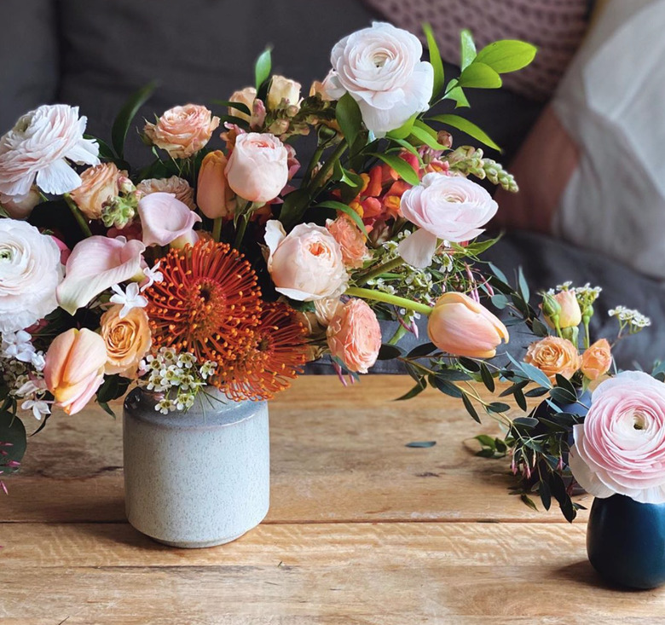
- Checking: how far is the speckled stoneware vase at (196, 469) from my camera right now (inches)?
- 42.9 inches
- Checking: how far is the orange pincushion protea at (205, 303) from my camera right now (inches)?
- 39.5 inches
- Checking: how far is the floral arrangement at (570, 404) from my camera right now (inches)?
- 46.7 inches
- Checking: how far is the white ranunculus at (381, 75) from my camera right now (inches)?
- 37.2 inches
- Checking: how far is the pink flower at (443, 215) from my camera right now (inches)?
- 38.2 inches
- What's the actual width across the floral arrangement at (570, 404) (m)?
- 0.171 metres
